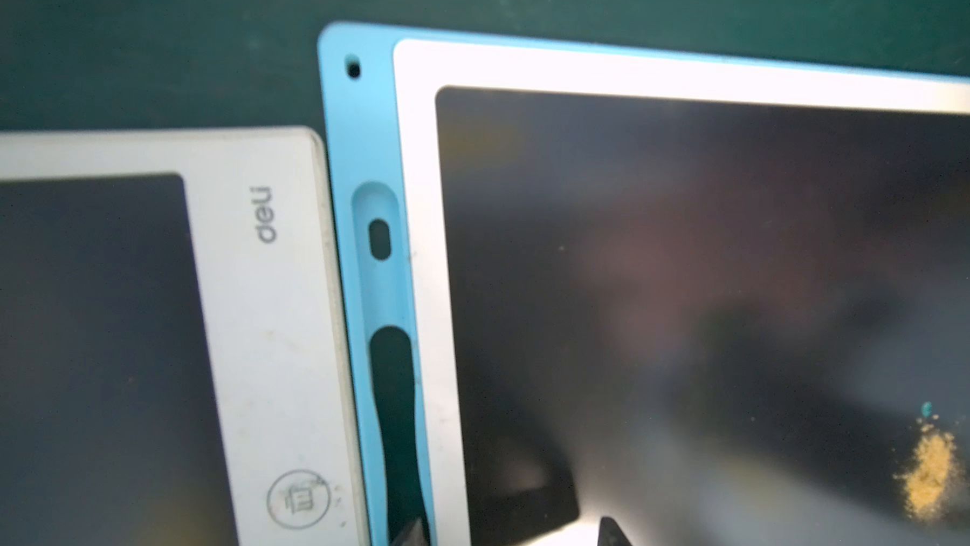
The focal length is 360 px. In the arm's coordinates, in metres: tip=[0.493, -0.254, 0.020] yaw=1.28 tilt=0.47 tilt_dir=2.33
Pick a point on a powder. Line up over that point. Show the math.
Powder: at (933, 473)
Spot straight below the gripper: (508, 509)
Error right in the image ≈ 0.167 m
Error up in the image ≈ -0.010 m (as if seen from straight overhead; perspective puts the point's pixel above the landing spot)
Image right, in the arm's axes = (cos(yaw), sin(yaw)) = (cos(1.28), sin(1.28)) = (0.287, 0.958)
Image up, in the arm's axes = (-sin(yaw), cos(yaw)) = (-0.958, 0.287)
Move = error right × image right + error up × image up = 0.167 × (0.287, 0.958) + (-0.010) × (-0.958, 0.287) = (0.058, 0.157) m
New position = tip + move = (0.493, -0.254) + (0.058, 0.157) = (0.551, -0.097) m
Distance to move = √(0.058² + 0.157²) = 0.167 m
Lined up already (within 0.02 m)? 0.167 ≥ 0.02, so no
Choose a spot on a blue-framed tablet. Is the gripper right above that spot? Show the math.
Blue-framed tablet: at (692, 267)
Spot straight below the gripper: (508, 509)
Error right in the image ≈ 0.055 m
Error up in the image ≈ 0.063 m
Image right, in the arm's axes = (cos(yaw), sin(yaw)) = (cos(1.28), sin(1.28)) = (0.287, 0.958)
Image up, in the arm's axes = (-sin(yaw), cos(yaw)) = (-0.958, 0.287)
Move = error right × image right + error up × image up = 0.055 × (0.287, 0.958) + 0.063 × (-0.958, 0.287) = (-0.045, 0.071) m
New position = tip + move = (0.493, -0.254) + (-0.045, 0.071) = (0.448, -0.183) m
Distance to move = √((-0.045)² + 0.071²) = 0.084 m
Lined up (within 0.02 m)? 0.084 ≥ 0.02, so no
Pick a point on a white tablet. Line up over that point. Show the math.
White tablet: at (181, 480)
Spot straight below the gripper: (508, 509)
Error right in the image ≈ -0.075 m
Error up in the image ≈ 0.017 m
Image right, in the arm's axes = (cos(yaw), sin(yaw)) = (cos(1.28), sin(1.28)) = (0.287, 0.958)
Image up, in the arm's axes = (-sin(yaw), cos(yaw)) = (-0.958, 0.287)
Move = error right × image right + error up × image up = -0.075 × (0.287, 0.958) + 0.017 × (-0.958, 0.287) = (-0.038, -0.067) m
New position = tip + move = (0.493, -0.254) + (-0.038, -0.067) = (0.455, -0.321) m
Distance to move = √((-0.038)² + (-0.067)²) = 0.077 m
Lined up already (within 0.02 m)? 0.077 ≥ 0.02, so no
